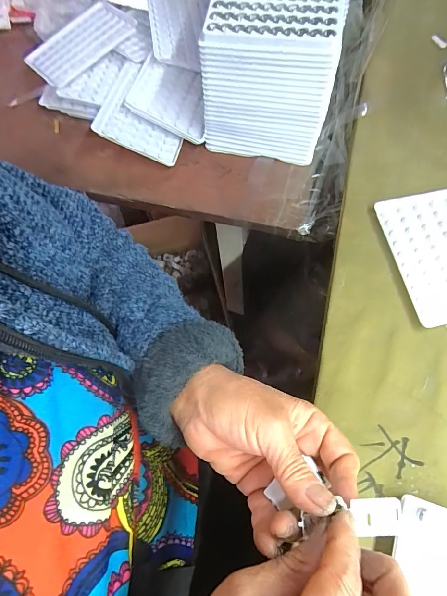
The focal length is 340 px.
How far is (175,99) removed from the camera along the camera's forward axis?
1.480 ft

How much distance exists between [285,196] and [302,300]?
2.116 ft

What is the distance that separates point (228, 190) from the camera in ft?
1.378

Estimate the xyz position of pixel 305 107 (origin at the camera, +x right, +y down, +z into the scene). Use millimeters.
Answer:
(87, -194, 382)

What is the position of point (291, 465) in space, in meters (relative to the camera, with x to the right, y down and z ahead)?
(0.040, 0.097, 0.186)

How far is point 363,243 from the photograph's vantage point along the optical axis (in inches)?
12.62

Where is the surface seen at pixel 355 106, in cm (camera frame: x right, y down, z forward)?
(14.6, -20.5, 39.8)

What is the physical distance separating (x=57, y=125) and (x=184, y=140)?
16.5cm

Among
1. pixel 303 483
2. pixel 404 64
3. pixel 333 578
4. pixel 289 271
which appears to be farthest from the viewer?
pixel 289 271

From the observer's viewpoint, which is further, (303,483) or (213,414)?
(213,414)

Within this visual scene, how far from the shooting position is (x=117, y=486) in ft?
0.774

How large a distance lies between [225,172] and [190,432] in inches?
12.39

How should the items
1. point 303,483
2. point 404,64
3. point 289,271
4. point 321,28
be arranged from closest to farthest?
point 303,483, point 321,28, point 404,64, point 289,271

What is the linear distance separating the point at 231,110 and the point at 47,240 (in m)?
0.252

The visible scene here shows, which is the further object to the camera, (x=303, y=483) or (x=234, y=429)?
(x=234, y=429)

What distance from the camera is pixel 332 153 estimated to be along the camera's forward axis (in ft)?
1.361

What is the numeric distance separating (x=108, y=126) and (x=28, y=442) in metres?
0.358

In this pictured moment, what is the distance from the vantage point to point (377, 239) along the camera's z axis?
1.060 ft

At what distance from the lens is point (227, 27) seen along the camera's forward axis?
1.139 feet

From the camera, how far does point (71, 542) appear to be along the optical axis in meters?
0.184

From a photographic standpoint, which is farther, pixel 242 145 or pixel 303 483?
pixel 242 145

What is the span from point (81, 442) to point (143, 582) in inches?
5.72

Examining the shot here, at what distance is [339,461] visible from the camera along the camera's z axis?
0.665 feet
